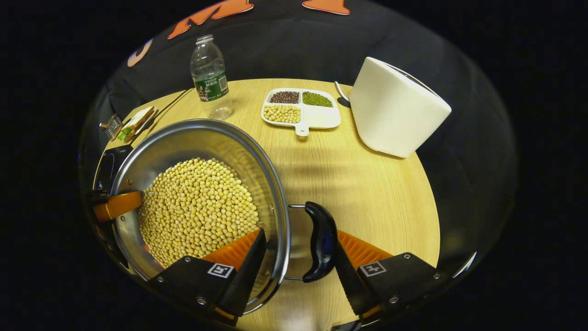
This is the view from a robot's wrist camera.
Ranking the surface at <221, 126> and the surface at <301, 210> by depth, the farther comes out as the surface at <301, 210>.
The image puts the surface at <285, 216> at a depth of 10.4 centimetres.
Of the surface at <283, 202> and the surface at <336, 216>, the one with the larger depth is the surface at <336, 216>.
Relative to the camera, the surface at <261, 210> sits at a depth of 16.2 centimetres.
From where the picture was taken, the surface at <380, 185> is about 21.3 centimetres away.
